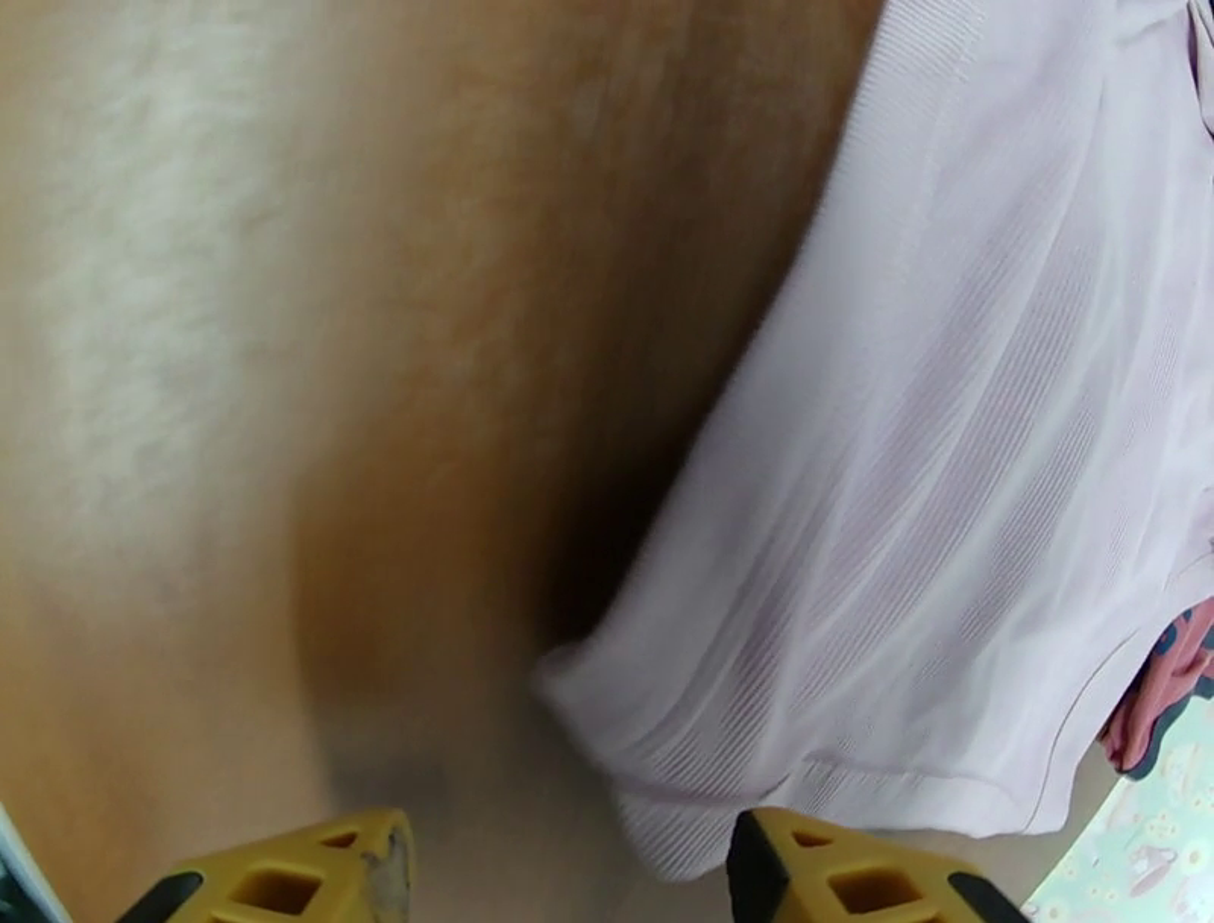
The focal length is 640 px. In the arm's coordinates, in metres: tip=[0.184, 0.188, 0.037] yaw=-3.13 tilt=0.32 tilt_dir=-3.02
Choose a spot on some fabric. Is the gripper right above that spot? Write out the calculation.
Fabric: at (929, 539)
Going straight down, the gripper lands at: (560, 723)
Gap right in the image ≈ 0.082 m
Gap up in the image ≈ 0.023 m
Image right, in the arm's axes = (cos(yaw), sin(yaw)) = (cos(-3.13), sin(-3.13)) = (-1.000, -0.012)
Image up, in the arm's axes = (-sin(yaw), cos(yaw)) = (0.012, -1.000)
Move = gap right · image right + gap up · image up = 0.082 · (-1.000, -0.012) + 0.023 · (0.012, -1.000) = (-0.082, -0.024) m
Goal = tip + move = (0.184, 0.188) + (-0.082, -0.024) = (0.102, 0.164) m
Length of the move = √((-0.082)² + (-0.024)²) = 0.085 m
Lined up (within 0.02 m)? 0.085 ≥ 0.02, so no
